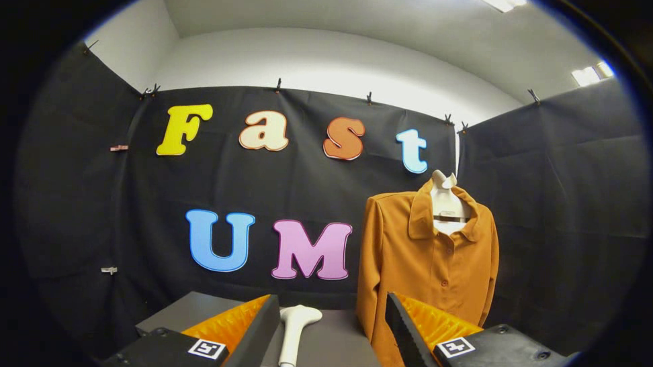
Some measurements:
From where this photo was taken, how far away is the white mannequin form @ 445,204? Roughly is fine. approx. 20 in
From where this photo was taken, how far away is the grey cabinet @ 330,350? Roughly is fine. approx. 14 in
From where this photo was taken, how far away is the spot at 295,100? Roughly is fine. approx. 43 in
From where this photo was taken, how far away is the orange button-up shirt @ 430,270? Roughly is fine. approx. 18 in
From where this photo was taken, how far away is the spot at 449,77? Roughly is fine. approx. 57 in
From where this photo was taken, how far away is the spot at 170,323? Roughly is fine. approx. 13 in
